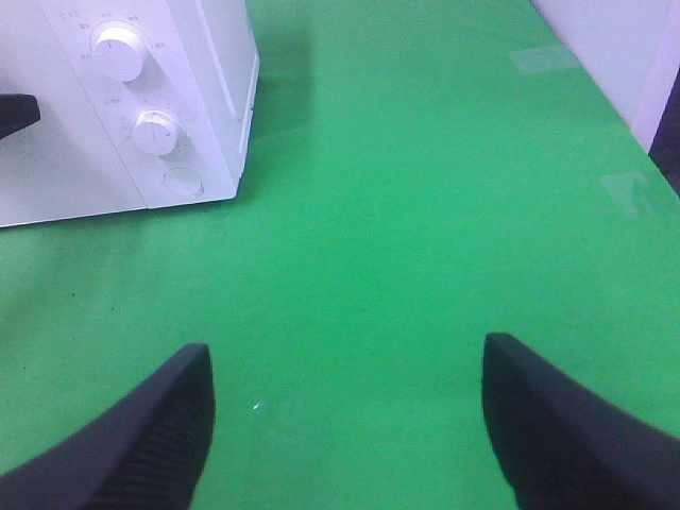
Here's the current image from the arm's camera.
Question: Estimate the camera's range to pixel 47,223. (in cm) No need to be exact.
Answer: 55 centimeters

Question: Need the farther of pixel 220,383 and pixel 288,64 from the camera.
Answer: Pixel 288,64

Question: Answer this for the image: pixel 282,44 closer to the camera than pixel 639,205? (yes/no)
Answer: No

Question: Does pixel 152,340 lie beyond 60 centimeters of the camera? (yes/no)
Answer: No

